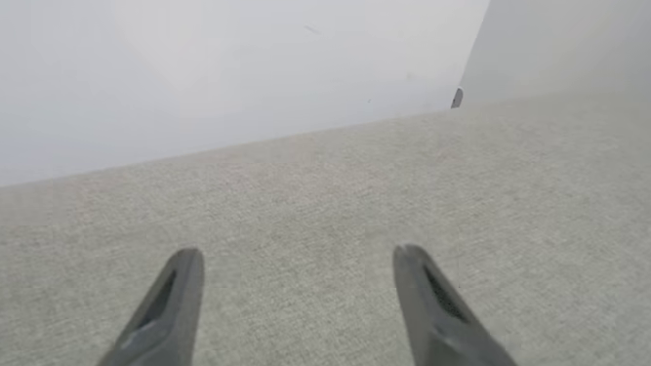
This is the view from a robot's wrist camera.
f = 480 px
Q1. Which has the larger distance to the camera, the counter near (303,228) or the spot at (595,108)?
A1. The spot at (595,108).

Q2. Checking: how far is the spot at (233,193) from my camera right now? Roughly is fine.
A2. About 26cm.

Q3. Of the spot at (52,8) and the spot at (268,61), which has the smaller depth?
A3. The spot at (52,8).

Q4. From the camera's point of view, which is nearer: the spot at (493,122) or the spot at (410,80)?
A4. The spot at (493,122).

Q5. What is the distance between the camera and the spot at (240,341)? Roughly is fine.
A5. About 18cm.

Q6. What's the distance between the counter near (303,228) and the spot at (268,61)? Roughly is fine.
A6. About 30cm.

